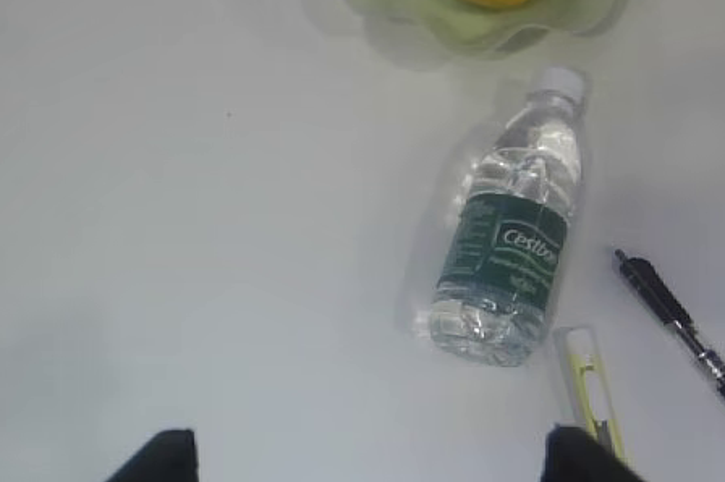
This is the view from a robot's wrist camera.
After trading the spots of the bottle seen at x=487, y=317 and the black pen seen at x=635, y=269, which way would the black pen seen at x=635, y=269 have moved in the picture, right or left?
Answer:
Left
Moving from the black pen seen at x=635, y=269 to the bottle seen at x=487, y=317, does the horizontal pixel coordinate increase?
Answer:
No
